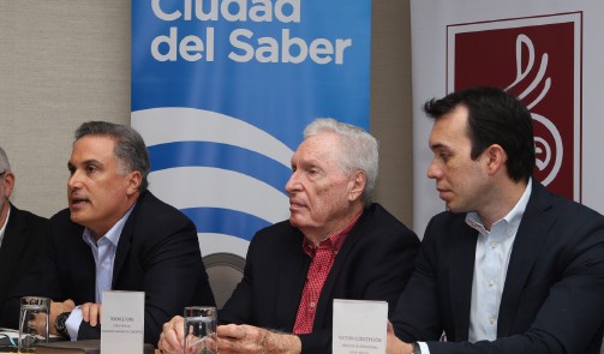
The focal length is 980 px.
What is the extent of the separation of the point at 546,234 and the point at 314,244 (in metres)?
0.88

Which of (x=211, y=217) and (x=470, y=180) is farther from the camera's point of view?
(x=211, y=217)

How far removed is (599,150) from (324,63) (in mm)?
1266

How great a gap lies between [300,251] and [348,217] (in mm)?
184

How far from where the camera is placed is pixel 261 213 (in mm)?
4379

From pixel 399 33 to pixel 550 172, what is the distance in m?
1.36

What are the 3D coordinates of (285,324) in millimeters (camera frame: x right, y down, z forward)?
(-50, 441, 2903)

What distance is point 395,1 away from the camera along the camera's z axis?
5.02 meters

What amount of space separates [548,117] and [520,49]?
315mm

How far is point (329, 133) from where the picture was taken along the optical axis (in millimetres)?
2996

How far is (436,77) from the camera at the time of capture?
431cm

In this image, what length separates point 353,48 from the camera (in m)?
4.37

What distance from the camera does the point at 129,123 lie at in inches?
193

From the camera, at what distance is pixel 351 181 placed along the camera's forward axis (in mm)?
2945

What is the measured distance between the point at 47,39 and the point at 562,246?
327 centimetres

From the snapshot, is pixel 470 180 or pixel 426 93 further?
pixel 426 93

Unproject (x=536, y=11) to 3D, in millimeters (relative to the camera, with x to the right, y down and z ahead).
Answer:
(971, -687, 4064)

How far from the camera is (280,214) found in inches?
172

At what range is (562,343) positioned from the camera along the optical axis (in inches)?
82.2

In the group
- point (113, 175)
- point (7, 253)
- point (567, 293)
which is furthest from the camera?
point (7, 253)

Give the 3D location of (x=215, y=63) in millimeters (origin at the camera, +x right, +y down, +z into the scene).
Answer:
(-385, -508, 4378)

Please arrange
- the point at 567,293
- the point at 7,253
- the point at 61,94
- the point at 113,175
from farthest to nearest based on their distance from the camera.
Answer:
the point at 61,94
the point at 7,253
the point at 113,175
the point at 567,293

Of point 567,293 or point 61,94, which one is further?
point 61,94
